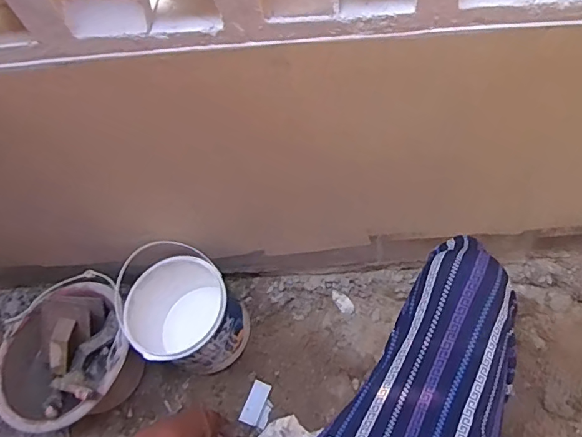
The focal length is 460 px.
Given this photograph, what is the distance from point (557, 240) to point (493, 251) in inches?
5.08

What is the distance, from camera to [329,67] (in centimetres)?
84.9

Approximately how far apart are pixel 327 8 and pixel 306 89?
38.8cm

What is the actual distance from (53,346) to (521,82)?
3.211 ft

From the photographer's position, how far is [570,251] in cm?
92.8

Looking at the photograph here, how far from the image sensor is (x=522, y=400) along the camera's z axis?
91.9 cm

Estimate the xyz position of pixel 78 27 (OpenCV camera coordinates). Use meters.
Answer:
(-0.222, -0.202, 0.509)

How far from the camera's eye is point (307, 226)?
3.194 ft

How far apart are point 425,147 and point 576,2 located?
47.2 centimetres

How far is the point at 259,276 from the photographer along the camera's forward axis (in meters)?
1.032

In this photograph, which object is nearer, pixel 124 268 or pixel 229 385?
pixel 124 268

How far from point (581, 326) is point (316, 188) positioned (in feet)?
2.123

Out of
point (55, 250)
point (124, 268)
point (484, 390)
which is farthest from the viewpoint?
point (55, 250)

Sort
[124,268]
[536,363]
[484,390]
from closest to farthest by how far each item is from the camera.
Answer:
[484,390]
[124,268]
[536,363]

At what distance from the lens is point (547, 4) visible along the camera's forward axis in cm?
44.7

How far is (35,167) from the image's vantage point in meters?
0.978

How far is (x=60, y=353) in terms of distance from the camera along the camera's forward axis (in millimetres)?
895

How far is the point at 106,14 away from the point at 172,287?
0.623 m

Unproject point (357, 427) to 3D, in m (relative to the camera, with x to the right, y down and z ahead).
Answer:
(0.080, 0.248, 0.551)

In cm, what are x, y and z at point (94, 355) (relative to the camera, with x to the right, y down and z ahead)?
(-36.5, 25.7, 91.9)

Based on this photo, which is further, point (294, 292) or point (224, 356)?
point (294, 292)

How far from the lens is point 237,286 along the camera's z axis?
104.9 cm
